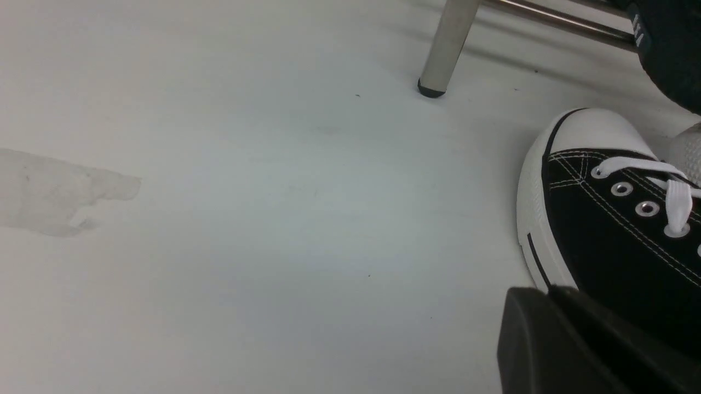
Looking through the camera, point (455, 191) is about 31.9 cm away.
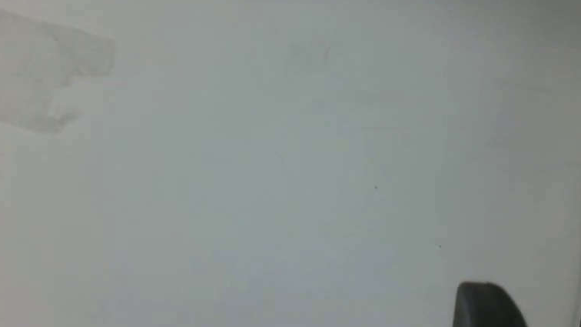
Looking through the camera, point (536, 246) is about 29.6 cm away.
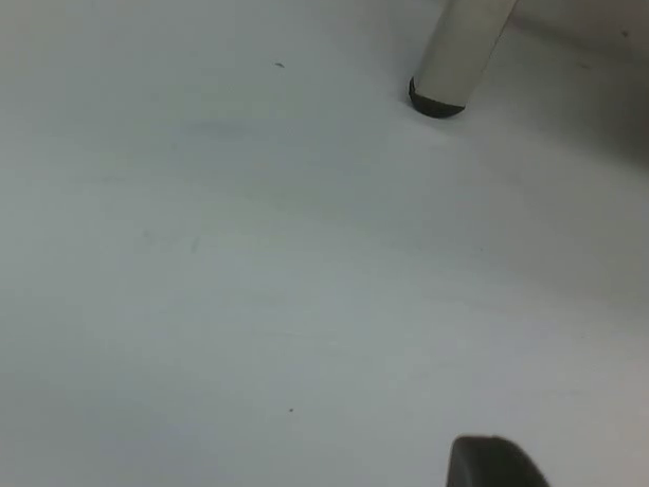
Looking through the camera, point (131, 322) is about 26.5 cm away.
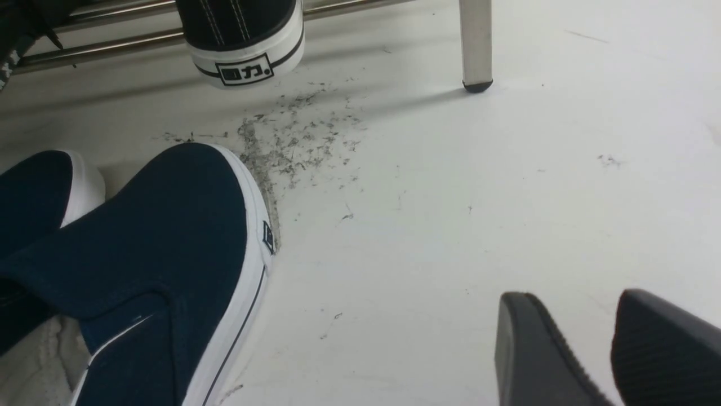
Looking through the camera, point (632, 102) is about 33.8 cm away.
